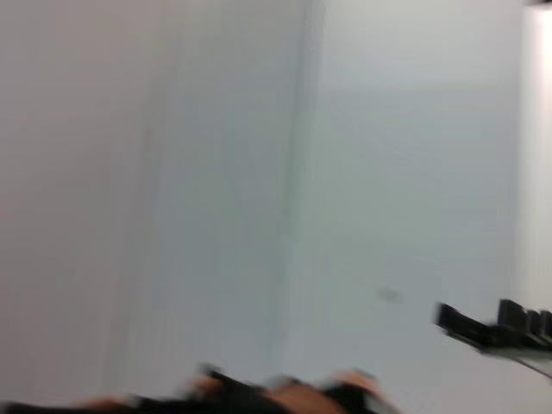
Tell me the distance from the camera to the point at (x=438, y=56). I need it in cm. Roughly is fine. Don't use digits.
ninety-eight centimetres

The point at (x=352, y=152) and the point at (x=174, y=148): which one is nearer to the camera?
the point at (x=174, y=148)

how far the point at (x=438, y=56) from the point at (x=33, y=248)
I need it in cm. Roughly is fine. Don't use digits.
seventy-seven centimetres

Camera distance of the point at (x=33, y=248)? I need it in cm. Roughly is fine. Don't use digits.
sixty-eight centimetres

